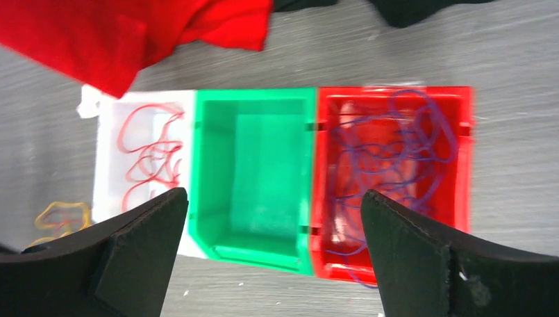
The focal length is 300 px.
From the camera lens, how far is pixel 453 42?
300 mm

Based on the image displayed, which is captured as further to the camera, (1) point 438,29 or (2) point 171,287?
(2) point 171,287

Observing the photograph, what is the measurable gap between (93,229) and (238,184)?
0.880ft

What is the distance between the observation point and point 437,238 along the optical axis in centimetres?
8.4

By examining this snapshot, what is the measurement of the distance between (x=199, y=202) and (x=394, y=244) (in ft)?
0.72

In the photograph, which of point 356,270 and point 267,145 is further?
point 267,145

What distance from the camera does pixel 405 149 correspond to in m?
0.30

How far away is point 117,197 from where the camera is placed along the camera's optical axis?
348mm

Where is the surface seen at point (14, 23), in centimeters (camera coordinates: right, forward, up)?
(-16.6, 18.6, 8.5)

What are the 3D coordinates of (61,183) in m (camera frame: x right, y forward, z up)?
(-0.330, 0.448, -0.038)

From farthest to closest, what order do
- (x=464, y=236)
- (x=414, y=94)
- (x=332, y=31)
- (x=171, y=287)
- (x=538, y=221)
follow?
1. (x=171, y=287)
2. (x=332, y=31)
3. (x=538, y=221)
4. (x=414, y=94)
5. (x=464, y=236)

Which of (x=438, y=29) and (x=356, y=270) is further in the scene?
(x=438, y=29)

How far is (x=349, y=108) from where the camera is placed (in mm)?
287

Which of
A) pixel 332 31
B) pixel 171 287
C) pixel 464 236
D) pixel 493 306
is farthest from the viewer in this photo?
pixel 171 287

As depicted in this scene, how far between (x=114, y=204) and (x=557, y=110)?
1.515 ft

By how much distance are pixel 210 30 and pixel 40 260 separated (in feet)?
1.17

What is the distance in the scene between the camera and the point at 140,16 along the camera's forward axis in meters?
0.39

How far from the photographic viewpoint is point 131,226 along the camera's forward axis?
0.10m

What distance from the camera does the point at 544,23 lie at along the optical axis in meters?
0.28

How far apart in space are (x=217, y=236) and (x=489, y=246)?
0.950 feet

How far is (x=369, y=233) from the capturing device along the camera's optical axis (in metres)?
0.14

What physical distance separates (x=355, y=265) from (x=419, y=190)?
9.8 cm

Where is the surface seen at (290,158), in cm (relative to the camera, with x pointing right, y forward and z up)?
(1.3, 34.3, 0.0)
